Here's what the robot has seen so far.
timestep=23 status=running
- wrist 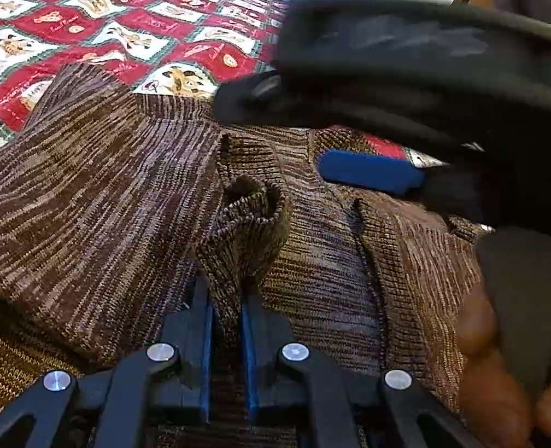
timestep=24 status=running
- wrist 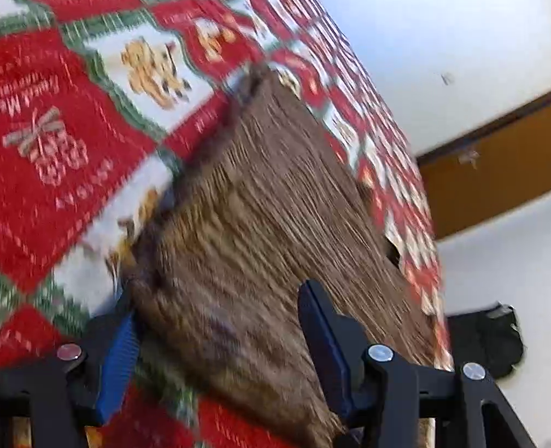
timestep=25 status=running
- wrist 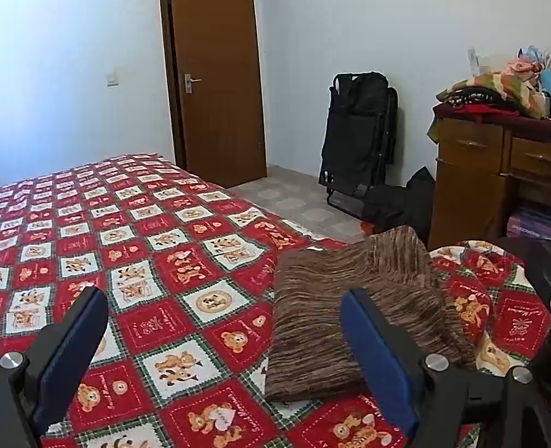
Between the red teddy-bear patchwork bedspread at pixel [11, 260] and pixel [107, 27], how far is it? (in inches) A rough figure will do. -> Around 85 inches
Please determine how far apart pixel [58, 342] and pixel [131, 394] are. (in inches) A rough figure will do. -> Around 12 inches
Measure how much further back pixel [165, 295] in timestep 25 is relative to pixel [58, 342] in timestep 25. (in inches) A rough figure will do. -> Around 16 inches
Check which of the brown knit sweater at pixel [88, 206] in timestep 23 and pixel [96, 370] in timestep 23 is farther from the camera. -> The brown knit sweater at pixel [88, 206] in timestep 23
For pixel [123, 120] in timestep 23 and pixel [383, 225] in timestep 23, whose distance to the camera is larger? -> Pixel [383, 225] in timestep 23
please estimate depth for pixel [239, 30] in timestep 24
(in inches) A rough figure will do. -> Around 11 inches
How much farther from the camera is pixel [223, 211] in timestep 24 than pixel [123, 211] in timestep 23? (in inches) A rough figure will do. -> 1 inch
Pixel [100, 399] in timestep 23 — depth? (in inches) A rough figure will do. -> Around 2 inches
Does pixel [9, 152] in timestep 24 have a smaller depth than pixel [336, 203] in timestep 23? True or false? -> True
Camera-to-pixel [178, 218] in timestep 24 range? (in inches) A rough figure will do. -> Around 5 inches
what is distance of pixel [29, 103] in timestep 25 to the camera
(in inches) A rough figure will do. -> Around 70 inches
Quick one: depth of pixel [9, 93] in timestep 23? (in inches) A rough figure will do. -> Around 6 inches
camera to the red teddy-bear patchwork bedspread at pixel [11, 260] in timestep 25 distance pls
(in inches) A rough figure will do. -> Around 22 inches
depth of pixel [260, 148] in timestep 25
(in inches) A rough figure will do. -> Around 120 inches
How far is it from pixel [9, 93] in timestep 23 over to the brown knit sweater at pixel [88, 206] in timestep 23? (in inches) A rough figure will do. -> Around 5 inches
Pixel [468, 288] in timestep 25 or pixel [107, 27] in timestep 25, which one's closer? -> Pixel [468, 288] in timestep 25
